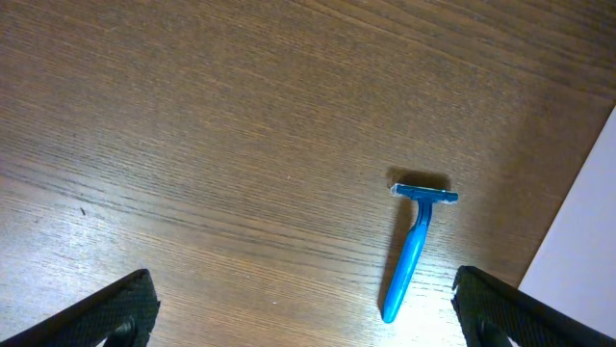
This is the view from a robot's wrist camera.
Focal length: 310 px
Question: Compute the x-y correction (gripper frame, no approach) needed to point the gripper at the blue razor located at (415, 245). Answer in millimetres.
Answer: 72 millimetres to the right / 63 millimetres down

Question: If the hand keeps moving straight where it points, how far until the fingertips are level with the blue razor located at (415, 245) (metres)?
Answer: ~0.097 metres

